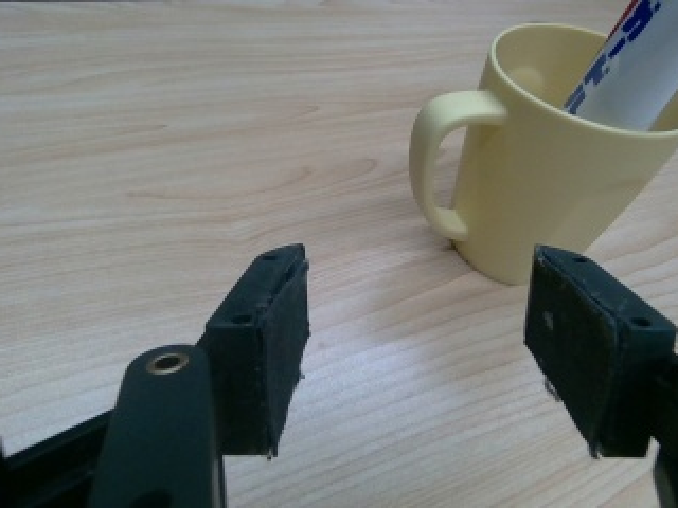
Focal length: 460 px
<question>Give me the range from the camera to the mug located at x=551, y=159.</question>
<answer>0.167 meters</answer>
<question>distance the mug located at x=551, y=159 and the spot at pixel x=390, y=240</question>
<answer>0.099 meters</answer>
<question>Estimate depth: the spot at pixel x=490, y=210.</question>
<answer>0.204 meters</answer>
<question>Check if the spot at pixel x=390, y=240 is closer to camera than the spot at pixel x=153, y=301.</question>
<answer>nope</answer>
